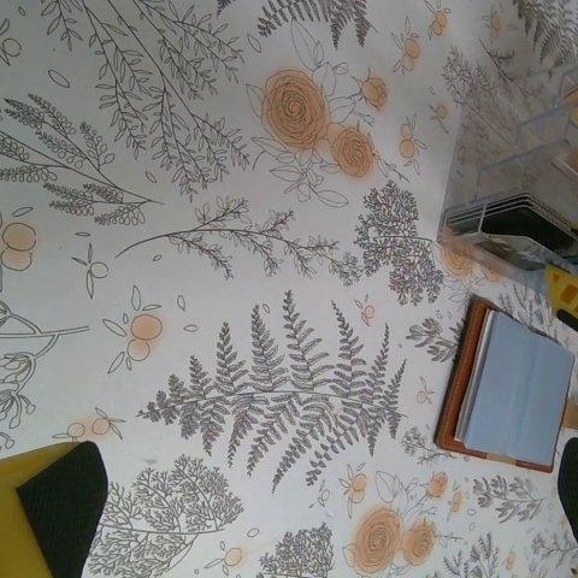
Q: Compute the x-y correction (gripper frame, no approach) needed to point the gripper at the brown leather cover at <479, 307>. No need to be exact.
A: Right: 11cm, down: 8cm.
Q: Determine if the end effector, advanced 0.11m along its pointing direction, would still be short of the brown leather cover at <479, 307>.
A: Yes.
